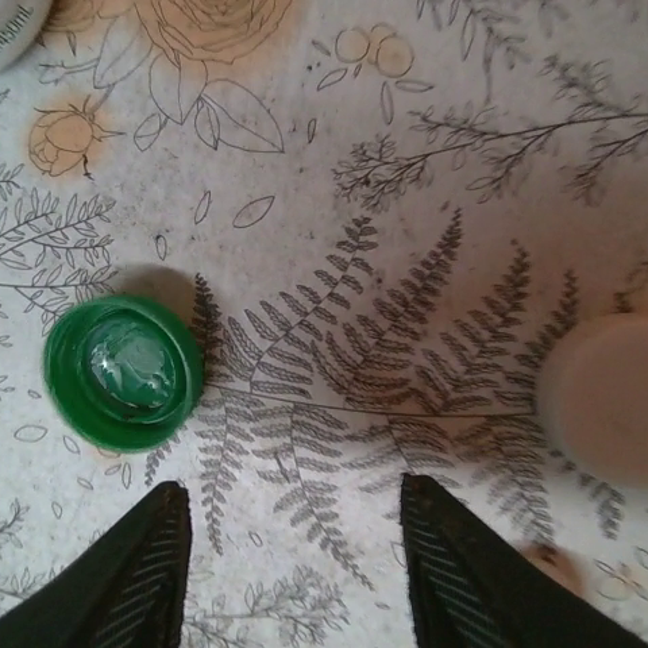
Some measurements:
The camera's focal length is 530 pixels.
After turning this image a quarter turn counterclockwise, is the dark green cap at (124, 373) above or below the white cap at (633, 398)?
Below.
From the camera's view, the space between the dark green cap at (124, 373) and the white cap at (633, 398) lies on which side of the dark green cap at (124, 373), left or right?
Right.
